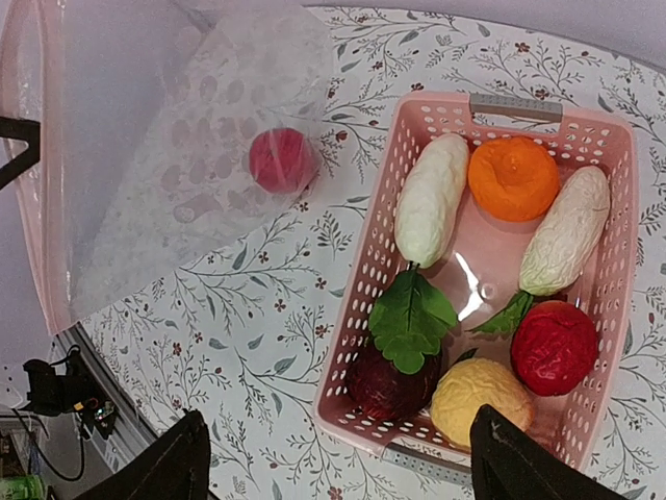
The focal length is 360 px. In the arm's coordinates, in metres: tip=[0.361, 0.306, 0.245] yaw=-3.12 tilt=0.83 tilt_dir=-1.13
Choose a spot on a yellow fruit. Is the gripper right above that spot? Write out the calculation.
Yellow fruit: at (475, 382)
Going straight down, the gripper lands at: (436, 377)
Error right in the picture ~ 0.031 m
Error up in the picture ~ -0.005 m
Picture right, in the arm's axes = (cos(yaw), sin(yaw)) = (cos(-3.12), sin(-3.12)) = (-1.000, -0.022)
Picture up, in the arm's axes = (-sin(yaw), cos(yaw)) = (0.022, -1.000)
Move = error right * picture right + error up * picture up = 0.031 * (-1.000, -0.022) + (-0.005) * (0.022, -1.000) = (-0.031, 0.004) m
New position = tip + move = (0.361, 0.306) + (-0.031, 0.004) = (0.330, 0.310) m
Distance to move = sqrt((-0.031)**2 + 0.004**2) = 0.031 m
Lined up (within 0.02 m)? 0.031 >= 0.02, so no
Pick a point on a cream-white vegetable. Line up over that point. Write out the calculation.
Cream-white vegetable: at (431, 193)
Going straight down, the gripper lands at: (436, 377)
Error right in the picture ~ 0.010 m
Error up in the picture ~ 0.148 m
Picture right, in the arm's axes = (cos(yaw), sin(yaw)) = (cos(-3.12), sin(-3.12)) = (-1.000, -0.022)
Picture up, in the arm's axes = (-sin(yaw), cos(yaw)) = (0.022, -1.000)
Move = error right * picture right + error up * picture up = 0.010 * (-1.000, -0.022) + 0.148 * (0.022, -1.000) = (-0.007, -0.148) m
New position = tip + move = (0.361, 0.306) + (-0.007, -0.148) = (0.354, 0.158) m
Distance to move = sqrt((-0.007)**2 + (-0.148)**2) = 0.148 m
Lined up already (within 0.02 m)? 0.148 >= 0.02, so no
